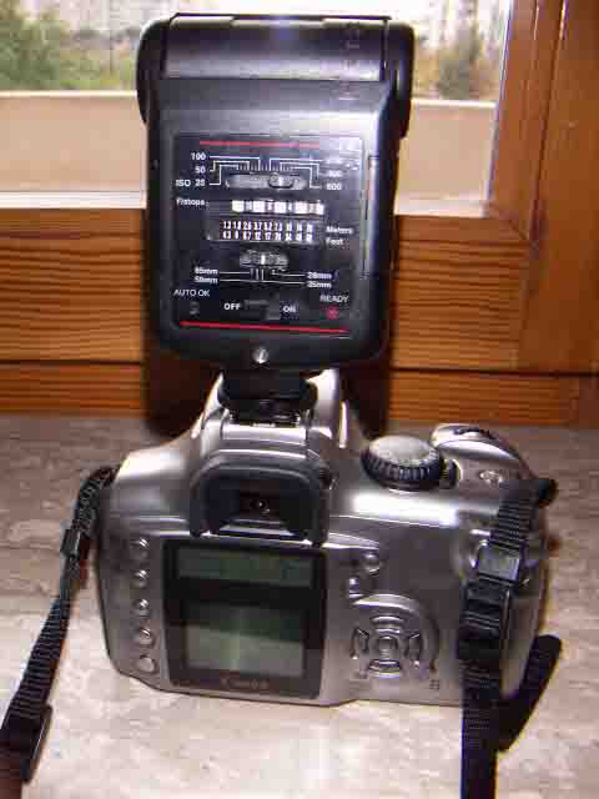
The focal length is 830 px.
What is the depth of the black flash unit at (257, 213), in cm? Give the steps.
Opposite edges: (273, 15), (273, 367)
Real size ≈ 11.0 cm
Apparent size = 367 − 15 = 352 px
Distance from the camera = focal length × real size ÷ apparent size = 830 × 11.0 ÷ 352 = 25.9 cm
